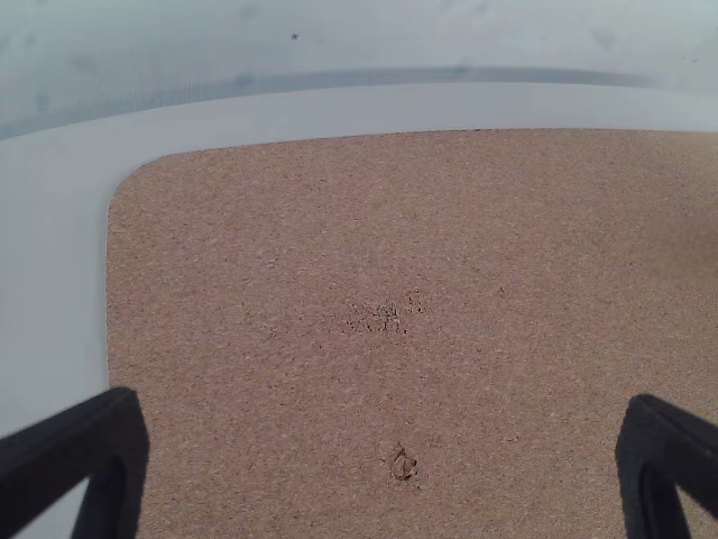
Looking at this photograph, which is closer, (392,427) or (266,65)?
(392,427)

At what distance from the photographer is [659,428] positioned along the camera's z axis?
0.082 meters

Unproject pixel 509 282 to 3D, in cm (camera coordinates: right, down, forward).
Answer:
(6.2, 0.1, 30.7)

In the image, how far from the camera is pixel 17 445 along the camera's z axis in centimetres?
6.2

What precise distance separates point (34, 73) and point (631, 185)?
615mm

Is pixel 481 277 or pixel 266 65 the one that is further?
pixel 266 65

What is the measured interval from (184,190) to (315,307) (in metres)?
0.099

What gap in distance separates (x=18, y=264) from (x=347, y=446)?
194 mm

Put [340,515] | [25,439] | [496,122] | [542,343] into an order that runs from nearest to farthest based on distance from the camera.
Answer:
[25,439]
[340,515]
[542,343]
[496,122]

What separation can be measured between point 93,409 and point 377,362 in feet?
0.646

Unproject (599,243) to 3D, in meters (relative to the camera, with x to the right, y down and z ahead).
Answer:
(0.121, -0.021, 0.333)

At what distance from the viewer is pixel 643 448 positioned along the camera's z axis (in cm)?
8.6

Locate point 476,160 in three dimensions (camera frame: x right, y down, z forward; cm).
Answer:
(5.2, -7.0, 35.4)

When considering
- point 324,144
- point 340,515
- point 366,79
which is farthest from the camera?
point 366,79

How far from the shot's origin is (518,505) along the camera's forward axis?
243 millimetres

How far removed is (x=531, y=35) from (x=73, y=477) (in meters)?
0.746

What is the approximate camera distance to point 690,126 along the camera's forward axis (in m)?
0.423

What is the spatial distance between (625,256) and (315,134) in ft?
0.628

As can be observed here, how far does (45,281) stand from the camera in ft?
0.876

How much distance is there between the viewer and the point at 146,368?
0.827 ft

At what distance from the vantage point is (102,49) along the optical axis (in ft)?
1.855

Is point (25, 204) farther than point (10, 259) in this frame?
Yes

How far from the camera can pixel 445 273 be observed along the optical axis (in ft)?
0.999
